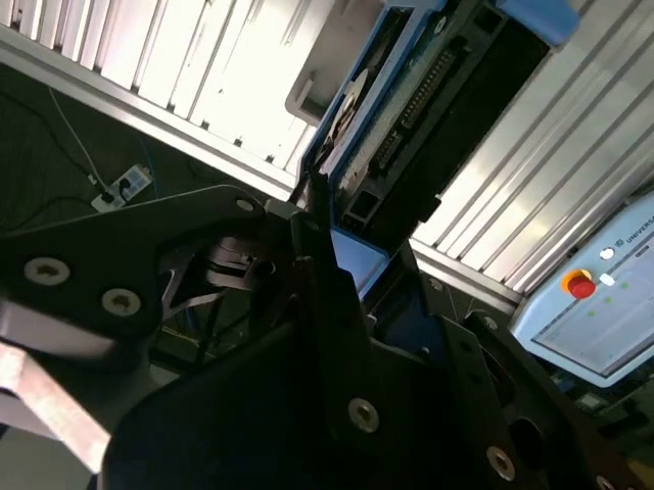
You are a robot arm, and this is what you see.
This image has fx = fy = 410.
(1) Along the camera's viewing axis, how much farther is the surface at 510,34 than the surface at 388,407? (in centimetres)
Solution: The front-to-back separation from the surface at 388,407 back to the surface at 510,34 is 2.7 cm.
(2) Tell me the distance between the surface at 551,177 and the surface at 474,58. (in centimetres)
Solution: A straight line from the surface at 551,177 to the surface at 474,58 would be 45.0 cm long.
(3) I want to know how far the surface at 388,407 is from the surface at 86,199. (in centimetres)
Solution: The segment joining the surface at 388,407 and the surface at 86,199 has a length of 155.9 cm.
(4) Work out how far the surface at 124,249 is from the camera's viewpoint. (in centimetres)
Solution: The scene depth at the surface at 124,249 is 7.6 cm.
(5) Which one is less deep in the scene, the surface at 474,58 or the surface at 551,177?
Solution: Of the surface at 551,177 and the surface at 474,58, the one nearer the lens is the surface at 474,58.
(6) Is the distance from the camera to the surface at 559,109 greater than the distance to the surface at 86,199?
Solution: No
